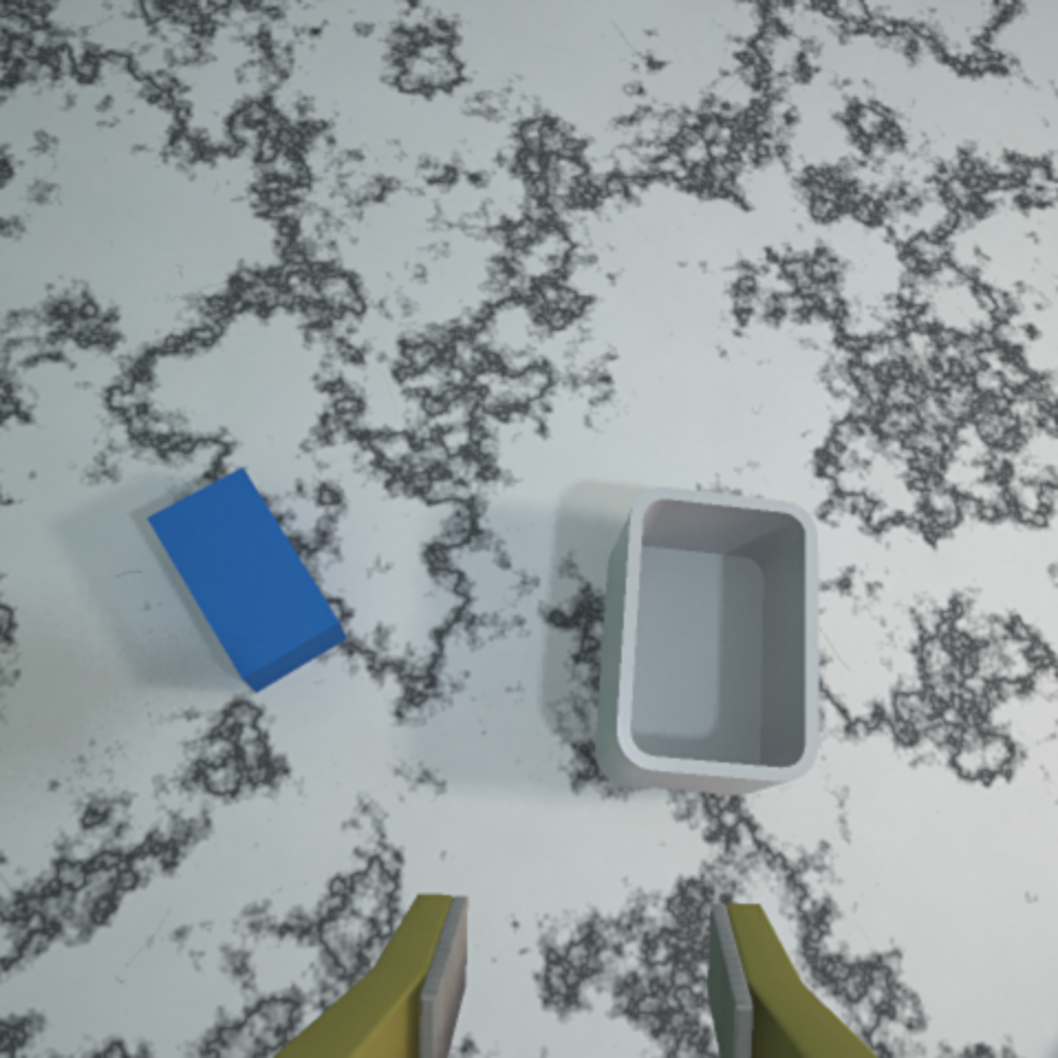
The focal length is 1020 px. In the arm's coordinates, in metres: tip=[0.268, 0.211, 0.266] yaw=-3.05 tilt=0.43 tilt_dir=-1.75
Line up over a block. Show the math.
Block: pixel (247, 580)
Going straight down, the gripper lands at: (503, 903)
Offset right in the image ~ -0.118 m
Offset up in the image ~ 0.127 m
Image right, in the arm's axes = (cos(yaw), sin(yaw)) = (cos(-3.05), sin(-3.05)) = (-0.996, -0.091)
Image up, in the arm's axes = (-sin(yaw), cos(yaw)) = (0.091, -0.996)
Move = offset right * image right + offset up * image up = -0.118 * (-0.996, -0.091) + 0.127 * (0.091, -0.996) = (0.129, -0.116) m
Goal = tip + move = (0.268, 0.211) + (0.129, -0.116) = (0.397, 0.095) m
Distance to move = sqrt(0.129**2 + (-0.116)**2) = 0.173 m
Lined up before moving (within 0.02 m)? 0.173 >= 0.02, so no
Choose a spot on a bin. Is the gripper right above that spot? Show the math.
Bin: pixel (710, 644)
Going straight down, the gripper lands at: (503, 903)
Offset right in the image ~ 0.092 m
Offset up in the image ~ 0.118 m
Image right, in the arm's axes = (cos(yaw), sin(yaw)) = (cos(-3.05), sin(-3.05)) = (-0.996, -0.091)
Image up, in the arm's axes = (-sin(yaw), cos(yaw)) = (0.091, -0.996)
Move = offset right * image right + offset up * image up = 0.092 * (-0.996, -0.091) + 0.118 * (0.091, -0.996) = (-0.081, -0.126) m
Goal = tip + move = (0.268, 0.211) + (-0.081, -0.126) = (0.187, 0.085) m
Distance to move = sqrt((-0.081)**2 + (-0.126)**2) = 0.150 m
Lined up (within 0.02 m)? 0.150 >= 0.02, so no
